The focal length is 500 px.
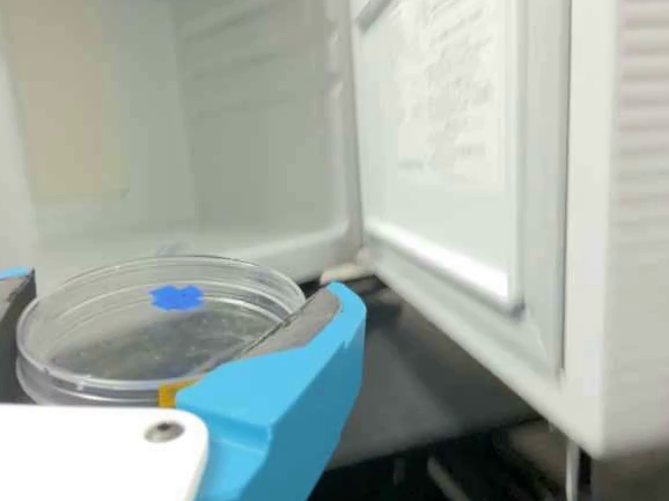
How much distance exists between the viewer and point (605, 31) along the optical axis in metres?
0.150

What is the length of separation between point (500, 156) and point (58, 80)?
0.506 m

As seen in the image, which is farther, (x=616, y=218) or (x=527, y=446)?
(x=527, y=446)

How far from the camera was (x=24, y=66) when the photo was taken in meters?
0.517

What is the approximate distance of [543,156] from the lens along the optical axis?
17.8cm

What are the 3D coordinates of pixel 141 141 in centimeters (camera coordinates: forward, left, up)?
(60.5, 23.1, 13.1)

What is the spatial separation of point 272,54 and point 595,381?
0.439 m

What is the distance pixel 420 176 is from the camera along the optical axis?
31.7cm

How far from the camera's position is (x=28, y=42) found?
518mm

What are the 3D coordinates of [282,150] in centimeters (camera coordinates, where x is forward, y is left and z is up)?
(51.9, 5.3, 10.3)

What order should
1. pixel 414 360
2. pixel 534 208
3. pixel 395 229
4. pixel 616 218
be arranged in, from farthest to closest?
pixel 395 229
pixel 414 360
pixel 534 208
pixel 616 218

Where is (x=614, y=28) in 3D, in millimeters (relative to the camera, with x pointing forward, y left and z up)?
(148, -81, 64)

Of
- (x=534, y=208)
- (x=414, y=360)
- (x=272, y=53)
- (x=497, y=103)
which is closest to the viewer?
(x=534, y=208)

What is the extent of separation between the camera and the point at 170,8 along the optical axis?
0.604 metres

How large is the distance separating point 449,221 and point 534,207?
0.314 feet

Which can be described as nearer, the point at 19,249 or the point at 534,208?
the point at 534,208

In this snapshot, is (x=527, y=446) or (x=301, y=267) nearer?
(x=527, y=446)

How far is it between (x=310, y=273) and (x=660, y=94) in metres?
0.324

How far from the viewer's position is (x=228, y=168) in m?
0.590

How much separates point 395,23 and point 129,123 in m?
0.386

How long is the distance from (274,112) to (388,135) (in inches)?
7.44

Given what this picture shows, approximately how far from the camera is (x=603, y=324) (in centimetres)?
16.6

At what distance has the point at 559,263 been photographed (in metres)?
0.180
